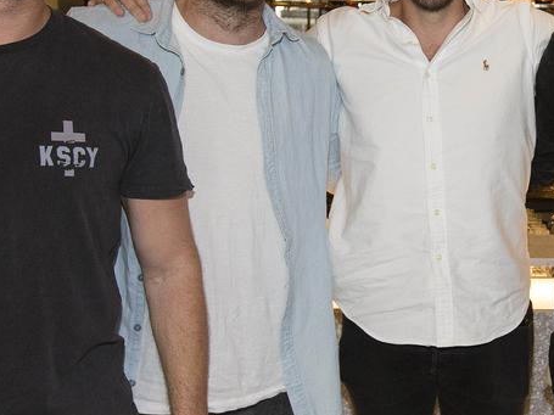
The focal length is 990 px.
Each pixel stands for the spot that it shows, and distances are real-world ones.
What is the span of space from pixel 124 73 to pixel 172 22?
1.35ft

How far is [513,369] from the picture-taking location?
6.18 feet

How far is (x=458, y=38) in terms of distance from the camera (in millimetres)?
1871

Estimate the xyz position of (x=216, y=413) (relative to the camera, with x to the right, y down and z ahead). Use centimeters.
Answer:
(-10, 36, 179)

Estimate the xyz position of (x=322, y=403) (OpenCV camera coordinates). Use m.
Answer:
(0.09, 0.36, 1.84)

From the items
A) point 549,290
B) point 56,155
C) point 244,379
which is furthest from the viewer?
point 549,290

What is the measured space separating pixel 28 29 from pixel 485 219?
2.93ft

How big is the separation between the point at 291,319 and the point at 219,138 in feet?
1.15

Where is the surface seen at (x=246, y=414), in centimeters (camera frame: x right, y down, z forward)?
(-5, 37, 180)

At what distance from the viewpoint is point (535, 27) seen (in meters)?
1.92

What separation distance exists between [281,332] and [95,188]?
55 centimetres

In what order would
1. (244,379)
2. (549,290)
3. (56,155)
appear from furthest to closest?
(549,290) → (244,379) → (56,155)

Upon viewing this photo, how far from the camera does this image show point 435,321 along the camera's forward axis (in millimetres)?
1850

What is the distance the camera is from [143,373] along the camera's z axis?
1.78 m

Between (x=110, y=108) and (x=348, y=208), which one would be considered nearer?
(x=110, y=108)

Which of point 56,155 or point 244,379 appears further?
point 244,379

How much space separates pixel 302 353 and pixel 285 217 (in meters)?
0.25

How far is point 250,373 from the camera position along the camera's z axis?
5.82ft

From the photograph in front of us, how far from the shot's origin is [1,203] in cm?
133

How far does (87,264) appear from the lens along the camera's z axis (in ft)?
4.54

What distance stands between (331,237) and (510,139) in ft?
1.32

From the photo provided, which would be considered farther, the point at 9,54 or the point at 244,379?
the point at 244,379

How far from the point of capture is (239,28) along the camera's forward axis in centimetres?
179
